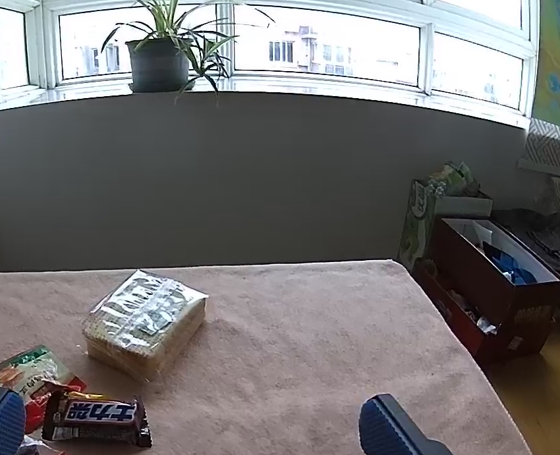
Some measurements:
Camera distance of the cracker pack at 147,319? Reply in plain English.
The distance from the camera to the cracker pack at 147,319 is 13.2 in.
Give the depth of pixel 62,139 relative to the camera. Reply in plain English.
The distance from the camera to pixel 62,139 is 30.4 in.
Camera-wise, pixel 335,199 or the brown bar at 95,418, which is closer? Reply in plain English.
The nearer to the camera, of pixel 335,199 and the brown bar at 95,418, is the brown bar at 95,418.
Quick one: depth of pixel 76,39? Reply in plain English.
The camera's distance to pixel 76,39 comes out to 52.2 in.
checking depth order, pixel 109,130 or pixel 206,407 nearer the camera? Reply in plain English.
In the depth comparison of pixel 109,130 and pixel 206,407, the closer one is pixel 206,407.
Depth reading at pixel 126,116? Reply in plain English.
Pixel 126,116 is at a depth of 31.1 in.
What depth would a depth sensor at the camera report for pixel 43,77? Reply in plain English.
Relative to the camera, pixel 43,77 sits at a depth of 50.8 in.
